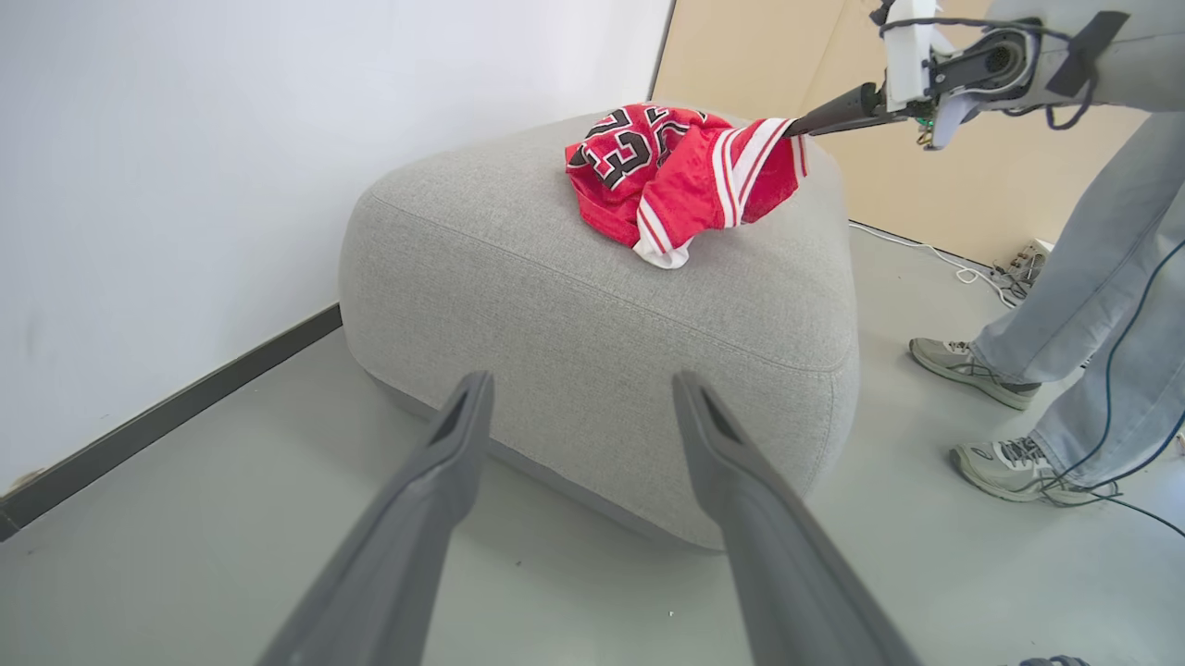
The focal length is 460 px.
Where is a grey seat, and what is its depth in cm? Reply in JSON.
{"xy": [601, 325], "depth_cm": 38.8}
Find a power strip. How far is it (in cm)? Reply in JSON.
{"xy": [1018, 264], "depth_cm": 153.6}
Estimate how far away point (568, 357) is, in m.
0.404
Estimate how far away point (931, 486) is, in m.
0.730
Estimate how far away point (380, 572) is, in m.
0.062
